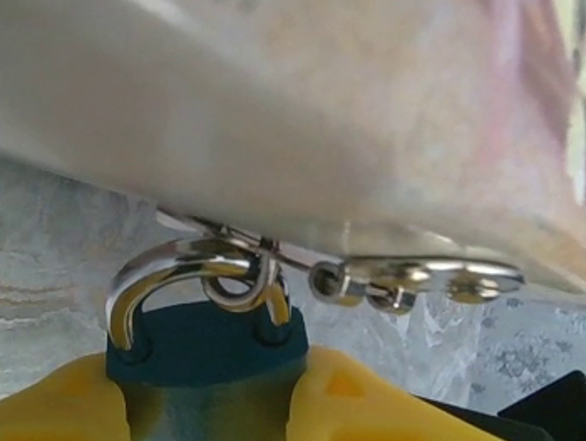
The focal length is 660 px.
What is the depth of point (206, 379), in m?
0.082
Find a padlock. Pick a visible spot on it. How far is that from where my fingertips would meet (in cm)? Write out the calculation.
Where the fingertips would meet: at (208, 397), depth ≈ 9.3 cm
Padlock: at (208, 371), depth ≈ 8.3 cm
Forward = object depth - fingertip depth = 8.3 - 9.3 = -1.0 cm
Right of the fingertips ≈ 0.0 cm
Down from the fingertips ≈ -0.7 cm
Total distance = sqrt(forward^2 + right^2 + down^2) = sqrt((-1.0)^2 + 0.0^2 + (-0.7)^2) = 1.2 cm
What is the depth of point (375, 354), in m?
0.346
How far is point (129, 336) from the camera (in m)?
0.085
